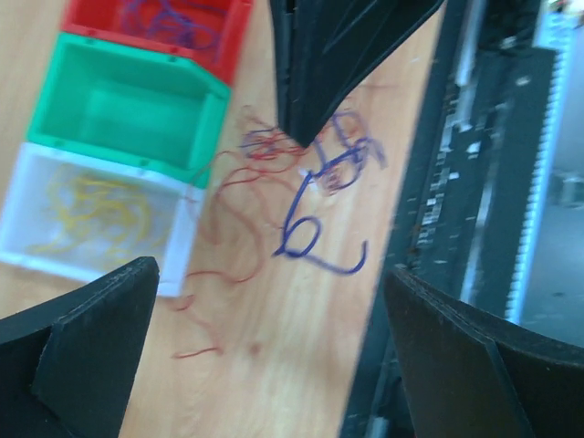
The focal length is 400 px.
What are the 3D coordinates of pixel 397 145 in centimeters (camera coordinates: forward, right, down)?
(48.5, 12.7, -8.9)

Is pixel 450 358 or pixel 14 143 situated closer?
pixel 450 358

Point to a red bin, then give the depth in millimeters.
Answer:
[237, 41], 454 millimeters

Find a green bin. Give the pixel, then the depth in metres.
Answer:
(59, 101), 0.406 metres

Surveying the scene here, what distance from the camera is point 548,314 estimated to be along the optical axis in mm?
468

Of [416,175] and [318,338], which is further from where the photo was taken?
[416,175]

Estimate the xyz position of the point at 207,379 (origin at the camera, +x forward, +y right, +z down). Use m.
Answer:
(0.438, -0.096, 0.181)

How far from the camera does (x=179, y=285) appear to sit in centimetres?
41.5

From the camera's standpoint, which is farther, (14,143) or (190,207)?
(14,143)

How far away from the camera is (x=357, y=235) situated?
46.9 centimetres

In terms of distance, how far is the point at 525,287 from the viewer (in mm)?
471

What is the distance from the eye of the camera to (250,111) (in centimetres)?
47.9

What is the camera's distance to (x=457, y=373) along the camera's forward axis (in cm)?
9.1

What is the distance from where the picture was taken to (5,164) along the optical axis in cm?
45.2

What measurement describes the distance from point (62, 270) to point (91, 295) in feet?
1.030

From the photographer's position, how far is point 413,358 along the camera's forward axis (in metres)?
0.117

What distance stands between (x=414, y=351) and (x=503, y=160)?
1.459 ft

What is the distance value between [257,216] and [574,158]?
39.2cm

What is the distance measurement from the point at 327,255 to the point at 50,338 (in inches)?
15.65
